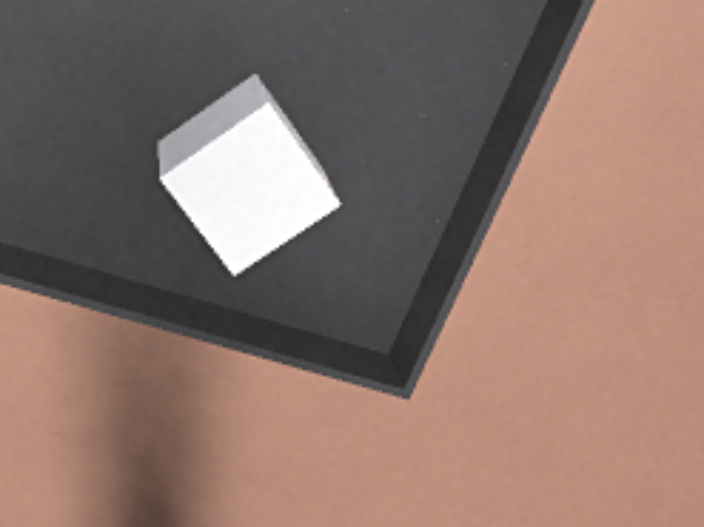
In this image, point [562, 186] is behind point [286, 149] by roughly seven centimetres.
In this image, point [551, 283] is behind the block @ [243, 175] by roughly nine centimetres.
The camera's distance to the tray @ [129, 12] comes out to thirty-seven centimetres.
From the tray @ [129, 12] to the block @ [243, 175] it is seven centimetres.
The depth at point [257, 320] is forty-two centimetres.
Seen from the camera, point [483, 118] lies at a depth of forty-one centimetres.
